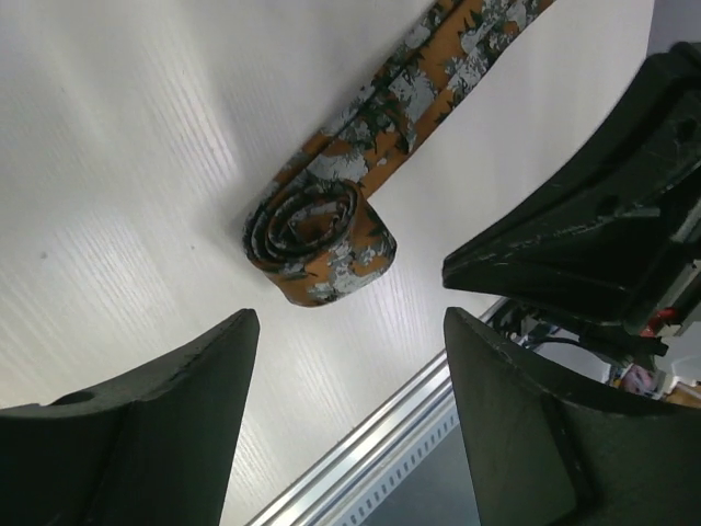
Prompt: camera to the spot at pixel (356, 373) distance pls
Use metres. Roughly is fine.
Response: Estimated at 0.37 m.

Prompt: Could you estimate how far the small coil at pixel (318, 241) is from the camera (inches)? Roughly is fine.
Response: Its depth is about 9 in.

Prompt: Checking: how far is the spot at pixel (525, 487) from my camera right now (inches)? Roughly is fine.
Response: 3 in from the camera.

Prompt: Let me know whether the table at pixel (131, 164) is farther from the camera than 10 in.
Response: No

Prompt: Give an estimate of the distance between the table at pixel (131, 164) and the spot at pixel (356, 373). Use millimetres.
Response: Looks like 241 mm.

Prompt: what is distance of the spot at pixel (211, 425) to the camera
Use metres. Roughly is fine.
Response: That's 0.10 m.

